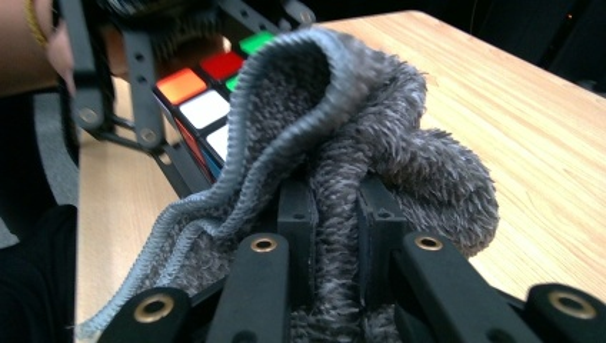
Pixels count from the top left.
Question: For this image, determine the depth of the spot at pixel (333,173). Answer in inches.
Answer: 3.5

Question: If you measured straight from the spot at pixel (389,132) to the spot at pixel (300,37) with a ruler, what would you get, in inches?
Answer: 1.4

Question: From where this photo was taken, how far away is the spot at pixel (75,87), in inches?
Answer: 4.7

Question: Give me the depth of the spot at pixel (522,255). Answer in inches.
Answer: 9.1

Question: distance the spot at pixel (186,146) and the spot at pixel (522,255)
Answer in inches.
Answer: 9.8

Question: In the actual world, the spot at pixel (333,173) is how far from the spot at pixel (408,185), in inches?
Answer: 1.0

